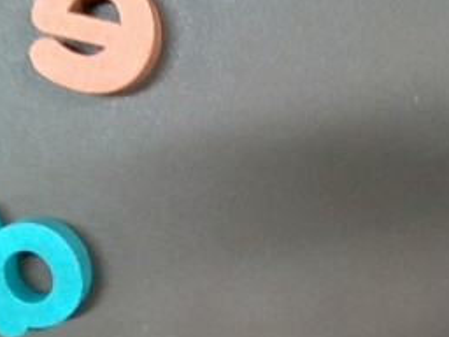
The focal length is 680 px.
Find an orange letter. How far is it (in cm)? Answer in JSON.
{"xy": [128, 44], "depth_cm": 13.8}
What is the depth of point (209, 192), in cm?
15.2
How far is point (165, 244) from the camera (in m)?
0.154
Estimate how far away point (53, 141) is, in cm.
15.0
